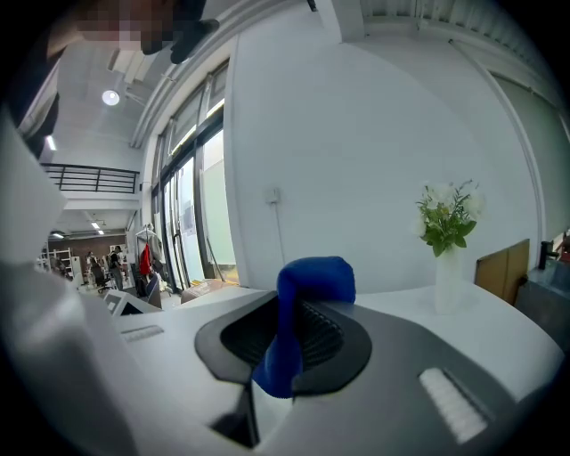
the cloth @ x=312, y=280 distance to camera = 9.3 cm.
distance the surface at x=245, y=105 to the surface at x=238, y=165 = 53.7 cm.
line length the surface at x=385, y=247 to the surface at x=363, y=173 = 35.2 cm.
